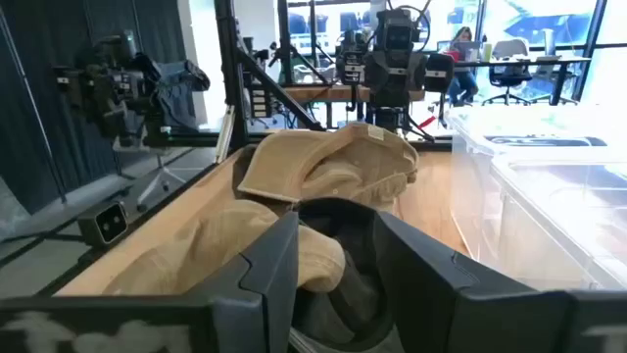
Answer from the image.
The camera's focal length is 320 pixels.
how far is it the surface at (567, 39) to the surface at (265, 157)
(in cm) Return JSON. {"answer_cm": 447.2}
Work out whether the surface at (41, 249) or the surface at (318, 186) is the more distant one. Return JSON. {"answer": "surface at (41, 249)"}
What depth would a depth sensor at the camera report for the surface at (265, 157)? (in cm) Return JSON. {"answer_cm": 53.2}
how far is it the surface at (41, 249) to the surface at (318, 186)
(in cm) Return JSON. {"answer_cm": 219.2}
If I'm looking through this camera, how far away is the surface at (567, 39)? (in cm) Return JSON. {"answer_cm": 354.1}
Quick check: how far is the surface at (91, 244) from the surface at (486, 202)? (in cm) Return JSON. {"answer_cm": 45.7}
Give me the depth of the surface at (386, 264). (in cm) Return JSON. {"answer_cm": 9.3}
